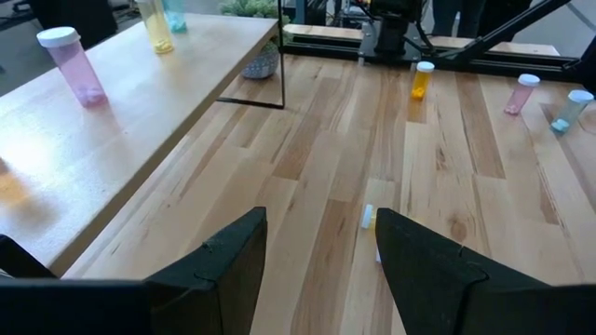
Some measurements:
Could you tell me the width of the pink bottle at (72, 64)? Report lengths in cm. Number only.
2.5
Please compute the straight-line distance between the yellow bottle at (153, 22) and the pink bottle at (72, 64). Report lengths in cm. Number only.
11.0
